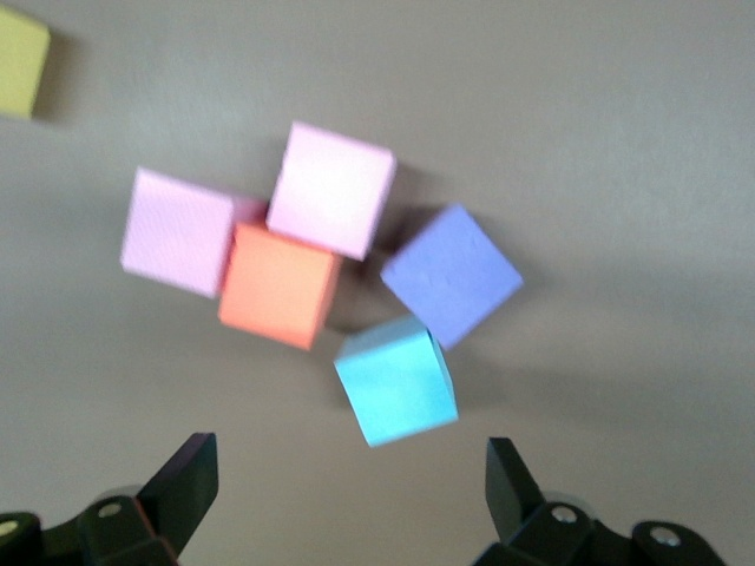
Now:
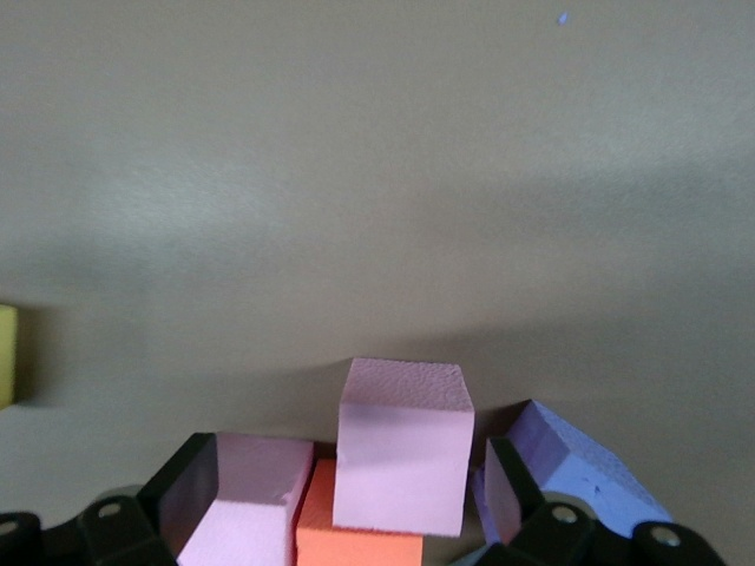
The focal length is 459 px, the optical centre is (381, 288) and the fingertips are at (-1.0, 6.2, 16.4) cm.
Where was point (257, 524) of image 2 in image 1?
[208, 207]
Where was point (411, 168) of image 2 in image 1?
out of view
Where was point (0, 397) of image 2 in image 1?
[22, 105]
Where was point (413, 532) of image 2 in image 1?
[327, 246]
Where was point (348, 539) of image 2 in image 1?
[276, 243]
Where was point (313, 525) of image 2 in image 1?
[250, 224]
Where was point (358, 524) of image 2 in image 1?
[286, 229]
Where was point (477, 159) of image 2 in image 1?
out of view
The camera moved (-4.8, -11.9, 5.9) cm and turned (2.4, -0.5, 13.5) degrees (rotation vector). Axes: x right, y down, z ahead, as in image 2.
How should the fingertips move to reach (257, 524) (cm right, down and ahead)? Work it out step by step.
Same point in image 1: (208, 207)
Lens distortion: small
With the camera's turn undone = (208, 207) rotated by (-2.4, 0.5, -13.5) degrees = (202, 268)
Shift in y = 268 - 524 = -256 px
Pixels from centre = 268 - 288 = -20 px
Depth = (focal length · move down - pixels from centre · move ahead) / shift = (459 · (-11.9) - (-20) · 5.9) / (-256) = (-5462.1 - (-118)) / (-256) = -5344.1 / (-256) = 20.9 cm
Right of the camera ≈ -5.7 cm
Down from the camera ≈ 10.9 cm
Offset = (right, down, depth) - fingertips = (-5.7, 10.9, 20.9) - (-1.0, 6.2, 16.4) = (-4.7, 4.7, 4.5) cm
Would the fingertips close on that exact spot? no
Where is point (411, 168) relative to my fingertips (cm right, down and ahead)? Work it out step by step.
Same point in image 1: out of view, so can't triangulate
Depth ≈ 24.0 cm
Right of the camera = (x - centre x) · depth / focal length = (411 - 381) · 24.0 / 459 = 1.6 cm
Down from the camera = (y - centre y) · depth / focal length = (168 - 288) · 24.0 / 459 = -6.3 cm
Offset = (right, down, depth) - fingertips = (1.6, -6.3, 24.0) - (-1.0, 6.2, 16.4) = (2.6, -12.5, 7.6) cm
Would the fingertips close on that exact spot? no
